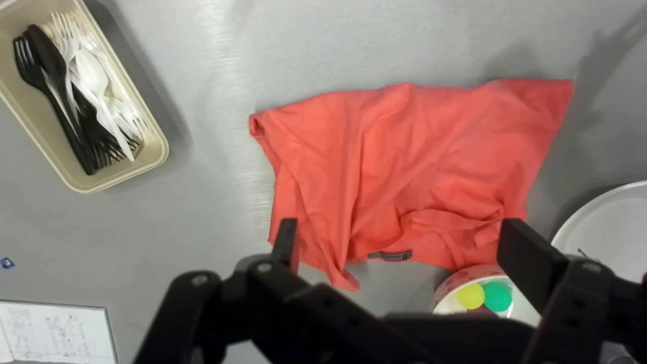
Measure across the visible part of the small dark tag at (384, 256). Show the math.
True size ≈ 6.5 cm
Edge pixels: (367, 257), (412, 255)
Apparent size = √((412 − 367)² + (257 − 255)²) = 45 px
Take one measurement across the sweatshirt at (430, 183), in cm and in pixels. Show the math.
True size ≈ 33.7 cm
Edge pixels: (274, 195), (536, 175)
Apparent size = √((536 − 274)² + (195 − 175)²) = 263 px
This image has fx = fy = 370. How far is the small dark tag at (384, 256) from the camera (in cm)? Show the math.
Distance from the camera = focal length × true size ÷ apparent size = 370 × 6.5 ÷ 45 = 53.4 cm
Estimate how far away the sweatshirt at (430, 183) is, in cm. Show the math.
Distance from the camera = focal length × true size ÷ apparent size = 370 × 33.7 ÷ 263 = 47.4 cm
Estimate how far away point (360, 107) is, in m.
0.434
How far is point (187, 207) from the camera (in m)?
0.536
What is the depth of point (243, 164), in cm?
50.7
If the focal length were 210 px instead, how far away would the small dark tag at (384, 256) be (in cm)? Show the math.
Distance from the camera = focal length × true size ÷ apparent size = 210 × 6.5 ÷ 45 = 30.3 cm
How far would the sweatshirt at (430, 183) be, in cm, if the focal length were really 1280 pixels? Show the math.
Distance from the camera = focal length × true size ÷ apparent size = 1280 × 33.7 ÷ 263 = 164.0 cm
